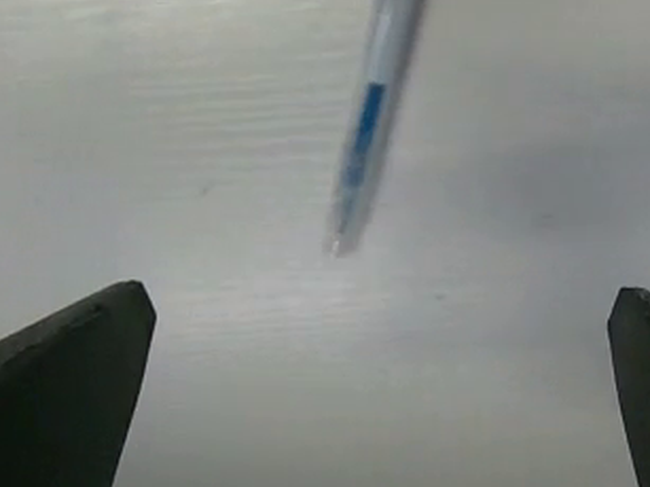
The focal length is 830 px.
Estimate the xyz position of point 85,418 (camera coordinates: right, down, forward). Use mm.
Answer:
(-35, 25, 126)

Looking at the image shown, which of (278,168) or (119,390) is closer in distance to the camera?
(119,390)

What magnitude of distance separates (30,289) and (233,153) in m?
0.087

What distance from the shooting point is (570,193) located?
0.729ft

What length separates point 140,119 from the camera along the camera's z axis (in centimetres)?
24.8

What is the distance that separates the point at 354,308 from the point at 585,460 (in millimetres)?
84

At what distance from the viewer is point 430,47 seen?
0.219 m

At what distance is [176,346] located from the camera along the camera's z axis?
0.892ft

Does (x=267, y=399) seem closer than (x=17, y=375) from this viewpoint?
No

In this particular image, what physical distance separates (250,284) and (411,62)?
0.084 m

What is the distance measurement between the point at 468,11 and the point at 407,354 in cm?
10.3

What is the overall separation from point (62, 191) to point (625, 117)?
16.8 centimetres

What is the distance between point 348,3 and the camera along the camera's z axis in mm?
221

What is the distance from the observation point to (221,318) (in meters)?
0.264

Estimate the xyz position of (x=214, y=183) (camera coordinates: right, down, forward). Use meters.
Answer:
(-0.032, -0.018, 0.249)

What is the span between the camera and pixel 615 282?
0.228 meters

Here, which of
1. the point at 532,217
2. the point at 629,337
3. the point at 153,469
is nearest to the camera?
the point at 629,337

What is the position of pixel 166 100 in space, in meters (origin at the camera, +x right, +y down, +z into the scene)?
(-0.046, -0.042, 0.244)

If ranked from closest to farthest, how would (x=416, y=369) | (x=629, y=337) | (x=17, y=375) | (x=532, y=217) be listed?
(x=17, y=375) < (x=629, y=337) < (x=532, y=217) < (x=416, y=369)

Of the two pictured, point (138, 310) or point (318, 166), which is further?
point (318, 166)

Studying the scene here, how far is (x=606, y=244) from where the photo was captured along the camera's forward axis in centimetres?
22.5

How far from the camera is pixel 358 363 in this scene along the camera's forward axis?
257 millimetres

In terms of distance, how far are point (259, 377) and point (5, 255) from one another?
9.1 cm
